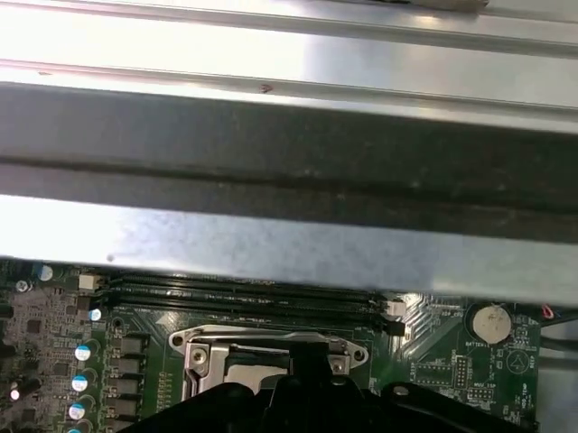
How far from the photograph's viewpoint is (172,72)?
216 millimetres

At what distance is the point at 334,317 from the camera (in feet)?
0.606

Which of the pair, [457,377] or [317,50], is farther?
[317,50]

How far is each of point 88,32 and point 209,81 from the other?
79mm

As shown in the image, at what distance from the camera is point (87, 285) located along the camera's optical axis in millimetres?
167

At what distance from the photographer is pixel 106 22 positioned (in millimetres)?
214

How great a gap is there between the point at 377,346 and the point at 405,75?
0.159 meters

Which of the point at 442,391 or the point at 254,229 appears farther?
the point at 442,391

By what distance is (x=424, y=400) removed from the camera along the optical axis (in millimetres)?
102

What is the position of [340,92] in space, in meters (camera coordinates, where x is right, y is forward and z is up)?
(0.032, 0.218, 0.078)

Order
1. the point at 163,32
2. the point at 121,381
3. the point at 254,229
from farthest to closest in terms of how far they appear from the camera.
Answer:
the point at 163,32 → the point at 121,381 → the point at 254,229

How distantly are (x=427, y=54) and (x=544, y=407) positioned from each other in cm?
21.7

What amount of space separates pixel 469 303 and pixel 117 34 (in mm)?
253

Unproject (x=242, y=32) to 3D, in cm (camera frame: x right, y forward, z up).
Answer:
(-2.7, 21.6, 11.4)

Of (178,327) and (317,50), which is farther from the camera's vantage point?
(317,50)

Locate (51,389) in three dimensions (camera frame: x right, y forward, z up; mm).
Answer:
(-121, 182, -87)

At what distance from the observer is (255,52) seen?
216 mm

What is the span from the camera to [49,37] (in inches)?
8.37

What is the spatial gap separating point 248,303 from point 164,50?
0.521ft

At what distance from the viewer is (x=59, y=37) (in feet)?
0.698

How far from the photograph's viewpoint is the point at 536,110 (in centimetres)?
21.9

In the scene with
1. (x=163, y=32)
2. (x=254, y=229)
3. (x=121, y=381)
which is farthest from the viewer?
(x=163, y=32)

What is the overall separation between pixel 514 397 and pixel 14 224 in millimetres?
230
